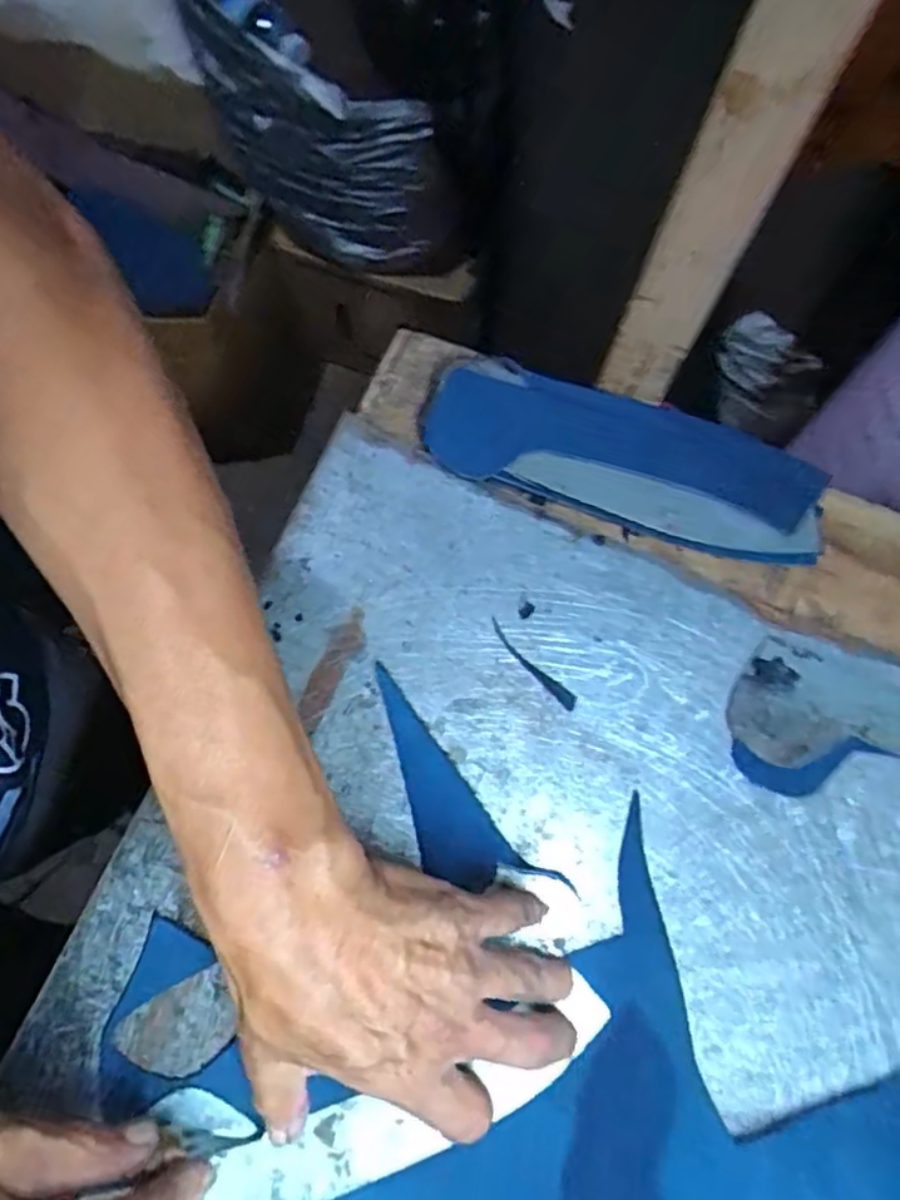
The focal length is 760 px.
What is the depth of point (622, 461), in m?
0.419
